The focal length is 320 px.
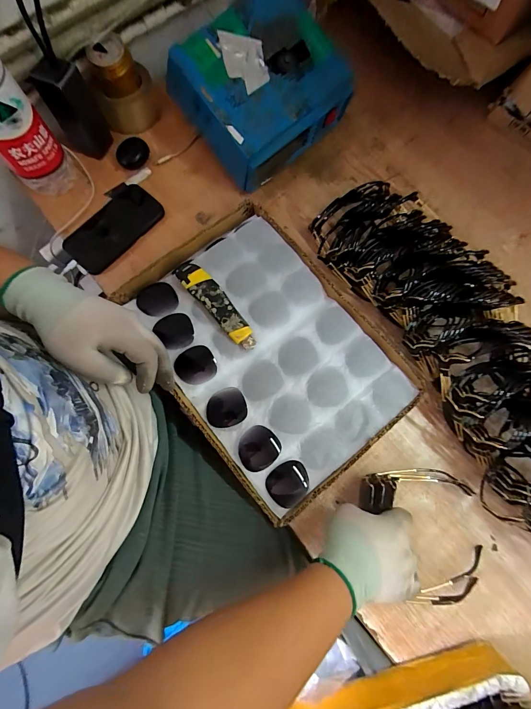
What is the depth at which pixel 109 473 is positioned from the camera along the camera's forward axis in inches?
12.46

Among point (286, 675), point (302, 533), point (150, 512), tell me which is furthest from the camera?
point (302, 533)

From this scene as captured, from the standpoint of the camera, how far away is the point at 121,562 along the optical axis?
1.186ft

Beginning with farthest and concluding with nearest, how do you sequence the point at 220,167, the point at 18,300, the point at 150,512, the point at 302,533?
the point at 220,167 → the point at 302,533 → the point at 150,512 → the point at 18,300

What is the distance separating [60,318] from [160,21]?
1.918ft

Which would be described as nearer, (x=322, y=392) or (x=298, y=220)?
(x=322, y=392)

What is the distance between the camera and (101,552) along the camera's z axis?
0.31 meters

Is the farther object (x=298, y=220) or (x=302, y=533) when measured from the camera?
(x=298, y=220)

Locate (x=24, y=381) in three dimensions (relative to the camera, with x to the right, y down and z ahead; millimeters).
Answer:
(-204, 22, 271)

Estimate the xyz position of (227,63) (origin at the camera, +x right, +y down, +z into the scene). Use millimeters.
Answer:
(-56, -431, 476)

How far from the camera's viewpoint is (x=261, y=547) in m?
0.41

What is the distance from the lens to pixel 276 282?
496 mm

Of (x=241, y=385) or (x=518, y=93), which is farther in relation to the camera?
(x=518, y=93)

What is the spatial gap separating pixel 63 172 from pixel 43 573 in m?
0.60

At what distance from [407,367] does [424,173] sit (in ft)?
1.27

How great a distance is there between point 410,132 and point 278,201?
311mm

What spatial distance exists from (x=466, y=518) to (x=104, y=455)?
1.584ft

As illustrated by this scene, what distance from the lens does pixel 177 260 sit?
1.637ft

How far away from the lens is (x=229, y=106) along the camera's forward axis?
47.2 centimetres

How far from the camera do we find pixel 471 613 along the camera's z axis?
433mm

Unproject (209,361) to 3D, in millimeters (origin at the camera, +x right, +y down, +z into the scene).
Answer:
(-90, 12, 518)

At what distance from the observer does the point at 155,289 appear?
0.51 meters

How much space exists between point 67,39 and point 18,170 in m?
0.20
